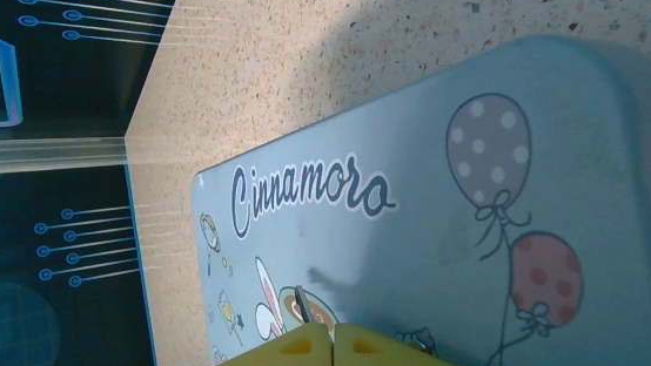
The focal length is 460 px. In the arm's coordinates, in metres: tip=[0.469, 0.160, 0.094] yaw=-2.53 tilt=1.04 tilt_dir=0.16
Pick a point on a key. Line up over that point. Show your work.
Key: pixel (303, 304)
Where the gripper would land: (366, 338)
Offset right in the image: about -0.026 m
Offset up in the image: about 0.000 m
Image right, in the arm's axes = (cos(yaw), sin(yaw)) = (cos(-2.53), sin(-2.53)) = (-0.819, -0.574)
Image up, in the arm's axes = (-sin(yaw), cos(yaw)) = (0.574, -0.819)
Move = offset right * image right + offset up * image up = -0.026 * (-0.819, -0.574) + 0.000 * (0.574, -0.819) = (0.021, 0.015) m
Goal = tip + move = (0.469, 0.160) + (0.021, 0.015) = (0.490, 0.175) m
Distance to move = sqrt(0.021^2 + 0.015^2) = 0.026 m
Already lined up (within 0.02 m)? 0.026 >= 0.02, so no
